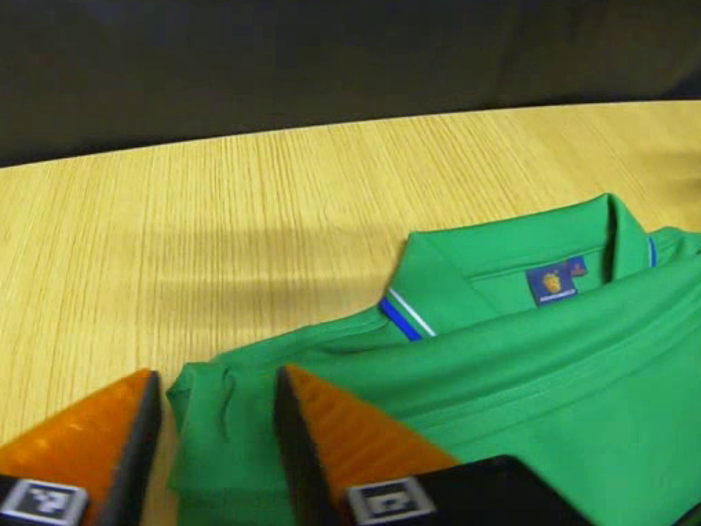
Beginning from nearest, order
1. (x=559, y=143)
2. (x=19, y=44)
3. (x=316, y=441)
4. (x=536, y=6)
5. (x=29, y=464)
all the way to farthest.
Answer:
(x=29, y=464), (x=316, y=441), (x=19, y=44), (x=536, y=6), (x=559, y=143)

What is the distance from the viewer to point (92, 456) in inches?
3.34

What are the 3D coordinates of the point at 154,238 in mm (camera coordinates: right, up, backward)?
(-103, 13, -217)

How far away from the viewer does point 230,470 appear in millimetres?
147

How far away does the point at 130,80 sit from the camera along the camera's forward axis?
21.2 cm

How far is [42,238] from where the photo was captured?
207 mm

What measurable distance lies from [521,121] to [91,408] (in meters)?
0.326

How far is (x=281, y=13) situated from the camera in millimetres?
199

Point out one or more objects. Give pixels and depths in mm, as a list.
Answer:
- table [11,273]: 191 mm

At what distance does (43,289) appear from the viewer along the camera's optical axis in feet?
0.619

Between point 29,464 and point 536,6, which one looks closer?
point 29,464

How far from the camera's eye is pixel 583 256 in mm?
226

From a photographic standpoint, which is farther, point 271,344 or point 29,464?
point 271,344

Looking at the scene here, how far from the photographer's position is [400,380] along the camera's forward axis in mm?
182

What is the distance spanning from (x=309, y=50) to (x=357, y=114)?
6.9 centimetres

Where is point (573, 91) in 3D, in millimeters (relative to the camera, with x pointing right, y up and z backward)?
(197, 145, -309)

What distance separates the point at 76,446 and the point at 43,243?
174 millimetres

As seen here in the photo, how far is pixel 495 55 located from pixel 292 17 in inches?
5.67
